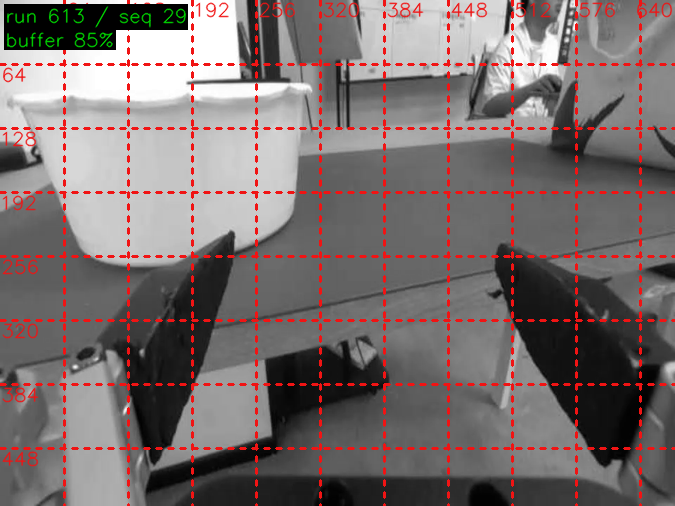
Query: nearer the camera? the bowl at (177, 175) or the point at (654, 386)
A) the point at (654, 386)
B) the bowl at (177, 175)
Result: A
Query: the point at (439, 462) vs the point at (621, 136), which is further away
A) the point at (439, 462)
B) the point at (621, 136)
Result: A
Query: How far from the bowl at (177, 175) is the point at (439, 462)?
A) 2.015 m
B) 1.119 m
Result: B
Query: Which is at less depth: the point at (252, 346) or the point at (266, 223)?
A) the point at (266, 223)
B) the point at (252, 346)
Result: B
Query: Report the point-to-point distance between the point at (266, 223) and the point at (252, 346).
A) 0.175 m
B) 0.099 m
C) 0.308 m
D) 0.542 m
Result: B
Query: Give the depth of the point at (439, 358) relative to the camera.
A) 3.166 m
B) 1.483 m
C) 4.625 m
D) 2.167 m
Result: B
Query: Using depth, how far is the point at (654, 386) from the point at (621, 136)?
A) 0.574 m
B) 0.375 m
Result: A
